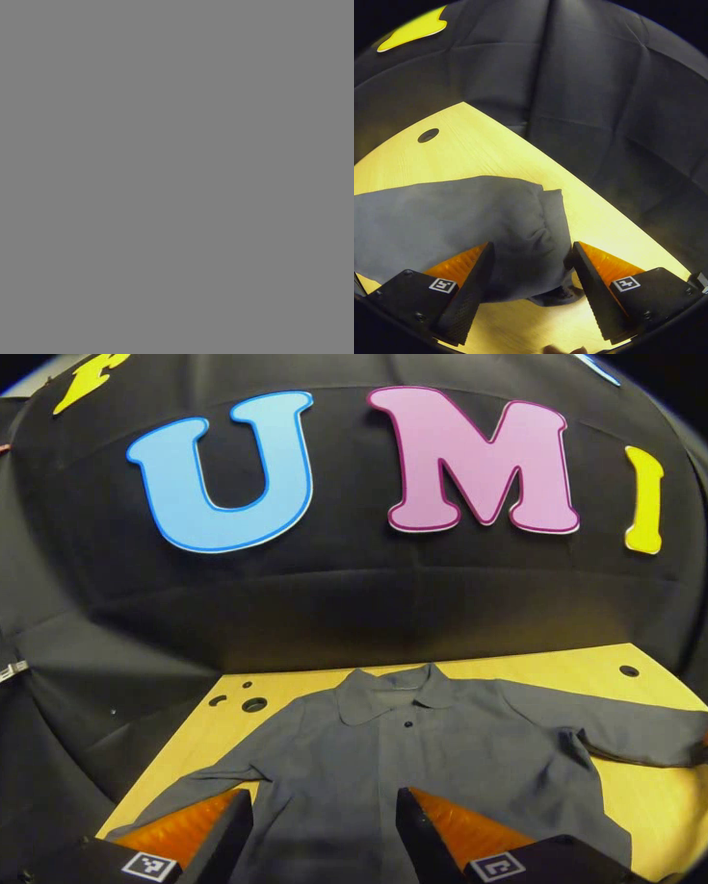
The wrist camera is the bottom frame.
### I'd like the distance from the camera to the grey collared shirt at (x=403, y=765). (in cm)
35.7 centimeters

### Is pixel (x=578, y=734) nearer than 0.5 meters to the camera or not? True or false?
true

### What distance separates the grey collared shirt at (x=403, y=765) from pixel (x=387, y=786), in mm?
40 millimeters

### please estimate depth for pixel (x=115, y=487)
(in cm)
41.2 centimeters

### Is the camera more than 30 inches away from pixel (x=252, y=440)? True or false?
false

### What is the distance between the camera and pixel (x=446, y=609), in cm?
57.2 centimeters

